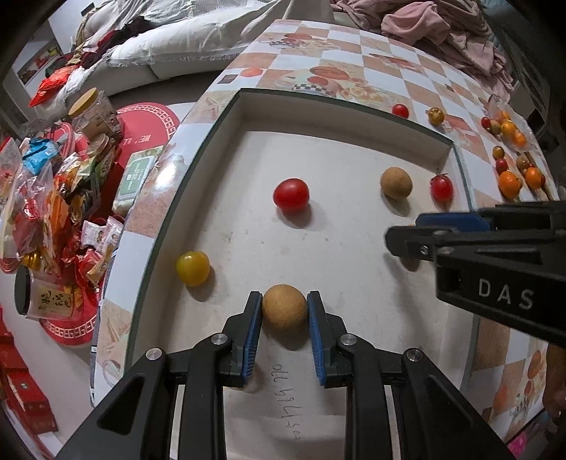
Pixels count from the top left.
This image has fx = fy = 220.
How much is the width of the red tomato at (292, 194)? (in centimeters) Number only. 2.3
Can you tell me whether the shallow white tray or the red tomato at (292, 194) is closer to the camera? red tomato
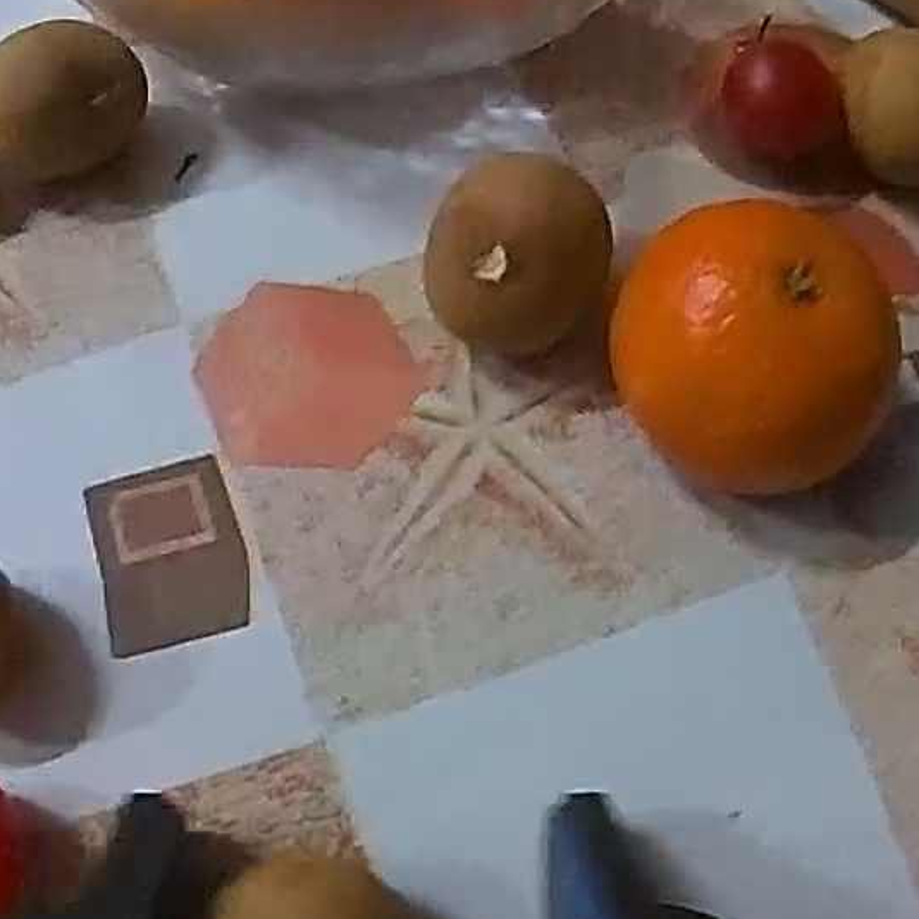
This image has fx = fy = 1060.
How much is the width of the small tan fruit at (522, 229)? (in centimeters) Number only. 2.4
